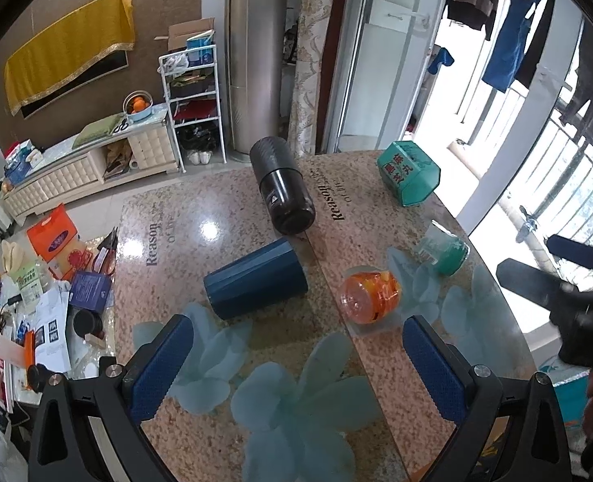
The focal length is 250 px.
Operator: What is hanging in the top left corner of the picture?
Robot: It is a yellow cloth draped over something dark on the wall.
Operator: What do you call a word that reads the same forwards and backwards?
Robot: A palindrome
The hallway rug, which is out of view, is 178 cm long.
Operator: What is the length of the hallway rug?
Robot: 178 cm
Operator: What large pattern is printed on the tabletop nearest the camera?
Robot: Pale blue flowers
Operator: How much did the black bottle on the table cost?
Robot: Can't tell from the photo.
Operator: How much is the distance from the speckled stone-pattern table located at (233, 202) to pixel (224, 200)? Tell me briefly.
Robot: roughly 1.9cm
